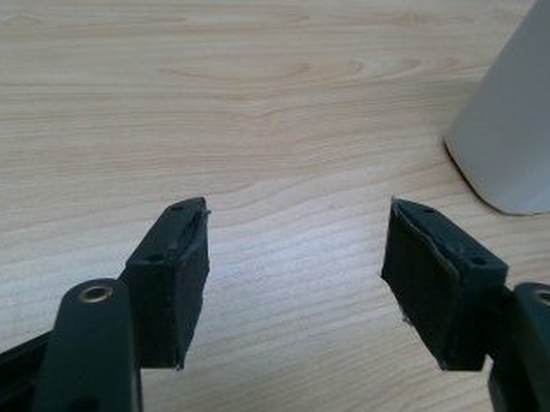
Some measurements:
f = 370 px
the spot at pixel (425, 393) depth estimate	14.6 centimetres
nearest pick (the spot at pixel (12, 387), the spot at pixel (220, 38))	the spot at pixel (12, 387)
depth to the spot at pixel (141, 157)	18.5 centimetres
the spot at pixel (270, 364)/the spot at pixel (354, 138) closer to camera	the spot at pixel (270, 364)
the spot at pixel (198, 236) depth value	8.8 centimetres
